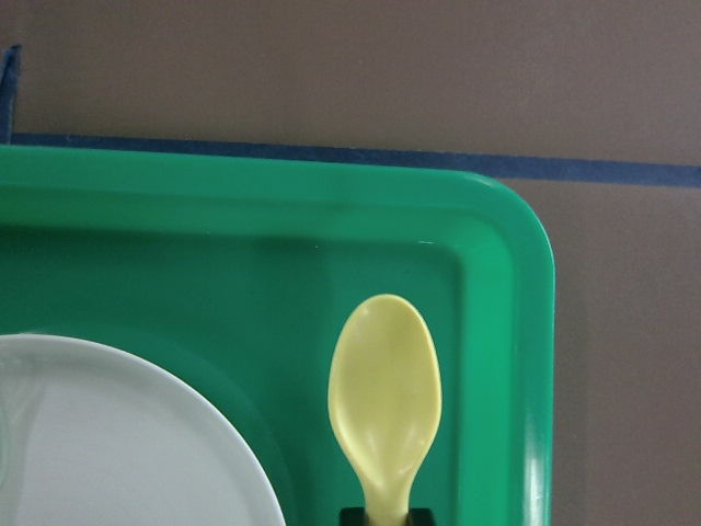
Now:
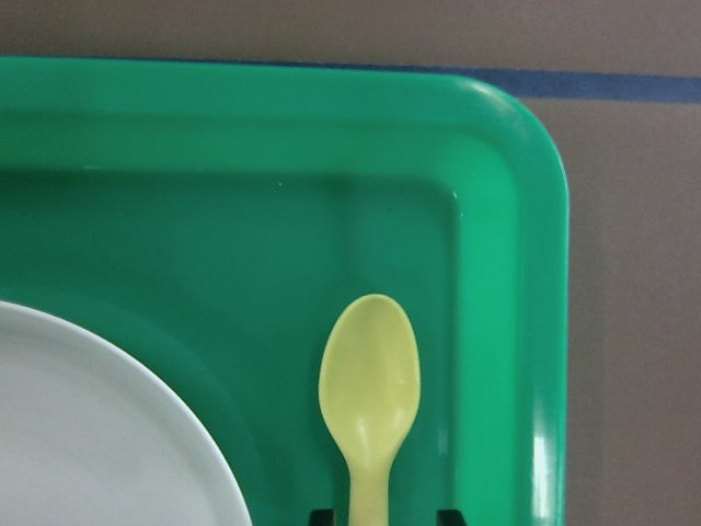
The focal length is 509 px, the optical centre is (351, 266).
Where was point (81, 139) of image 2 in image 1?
[159, 214]
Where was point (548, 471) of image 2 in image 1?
[533, 497]
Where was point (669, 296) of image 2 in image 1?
[643, 349]
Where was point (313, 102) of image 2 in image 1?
[347, 191]
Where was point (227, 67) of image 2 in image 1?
[280, 163]
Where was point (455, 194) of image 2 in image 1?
[460, 260]
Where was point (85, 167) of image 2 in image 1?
[157, 232]
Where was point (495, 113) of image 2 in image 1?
[493, 201]
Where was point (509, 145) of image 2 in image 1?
[505, 227]
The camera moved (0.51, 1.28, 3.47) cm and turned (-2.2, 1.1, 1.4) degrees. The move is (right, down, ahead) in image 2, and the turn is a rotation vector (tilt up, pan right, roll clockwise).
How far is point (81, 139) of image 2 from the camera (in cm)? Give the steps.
In image 1: (159, 214)
Lens distortion: small
With the camera's turn undone = (159, 214) rotated by (2.2, -1.1, -1.4) degrees = (145, 199)
Disparity in x = 145 - 81 = 64 px
Pixels from centre = 145 - 351 = -206 px
Depth = (focal length × move right - pixels from centre × move ahead) / disparity = (509 × 0.51 - (-206) × 3.47) / 64 = (259.59 - (-714.82)) / 64 = 974.41 / 64 = 15.2 cm
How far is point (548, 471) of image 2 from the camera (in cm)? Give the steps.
In image 1: (533, 497)
Lens distortion: small
With the camera's turn undone = (533, 497) rotated by (2.2, -1.1, -1.4) degrees = (524, 468)
Disparity in x = 524 - 548 = -24 px
Pixels from centre = 524 - 351 = 173 px
Depth = (focal length × move right - pixels from centre × move ahead) / disparity = (509 × 0.51 - 173 × 3.47) / (-24) = (259.59 - 600.31) / (-24) = -340.72 / (-24) = 14.2 cm
